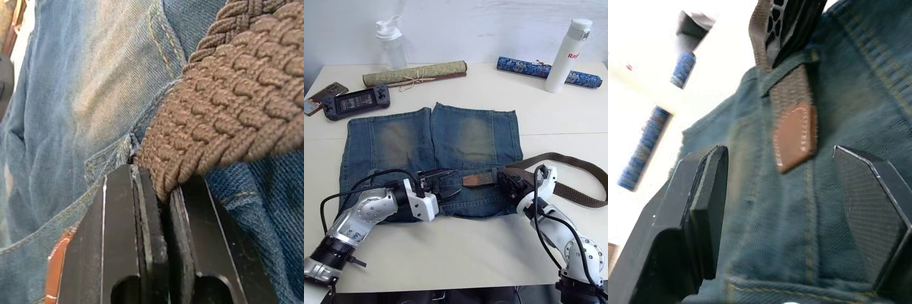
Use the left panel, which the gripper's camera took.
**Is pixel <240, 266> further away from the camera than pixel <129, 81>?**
Nope

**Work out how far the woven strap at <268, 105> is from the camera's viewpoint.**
Roughly 0.066 m from the viewpoint.

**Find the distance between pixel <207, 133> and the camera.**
Roughly 0.074 m.

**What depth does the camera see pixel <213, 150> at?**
0.071 m, roughly.

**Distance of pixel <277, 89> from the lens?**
I'd say 0.067 m.

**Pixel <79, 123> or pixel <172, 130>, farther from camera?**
Pixel <79, 123> is the more distant one.

